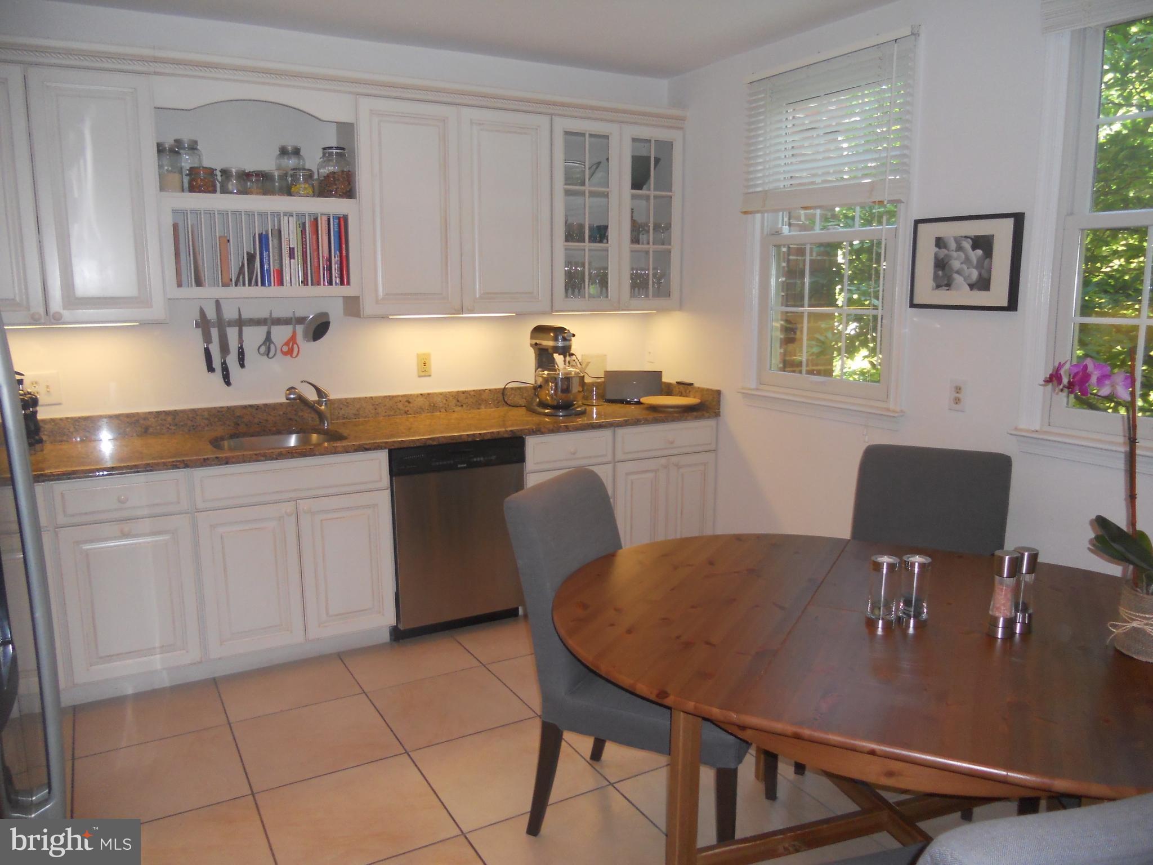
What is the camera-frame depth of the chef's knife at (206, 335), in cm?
379.7
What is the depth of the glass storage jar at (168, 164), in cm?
342.8
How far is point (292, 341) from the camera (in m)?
3.978
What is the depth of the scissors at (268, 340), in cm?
390.7
